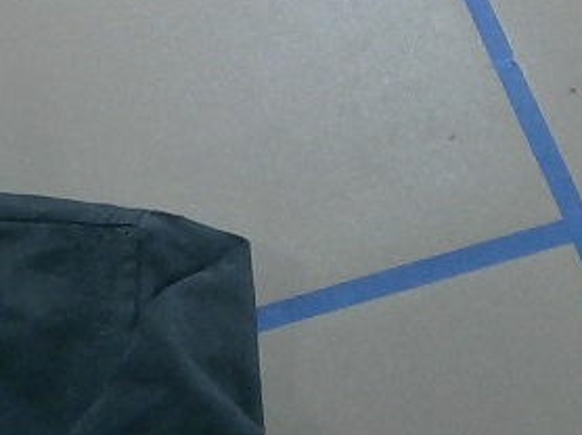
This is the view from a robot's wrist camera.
Does the gap between the lens and the surface at (336,78) exceed 80 cm? (yes/no)
no

Does the gap between the lens and the surface at (528,419) exceed 27 cm? (yes/no)
yes

Does the gap between the lens and the surface at (302,392) exceed 90 cm? (yes/no)
no

Does the gap between the lens and the surface at (403,97) exceed 80 cm? (yes/no)
no

Does the gap between the lens and the surface at (356,400) exceed 70 cm? (yes/no)
no

Does the gap between the lens and the surface at (325,172) exceed 20 cm? (yes/no)
yes

How far is the surface at (149,425) away from the surface at (336,78)? (Unit: cm)
Around 16.5 cm.

What's the depth of the surface at (149,425) in this frame? (Unit: cm)
I'd estimate 33.4 cm.

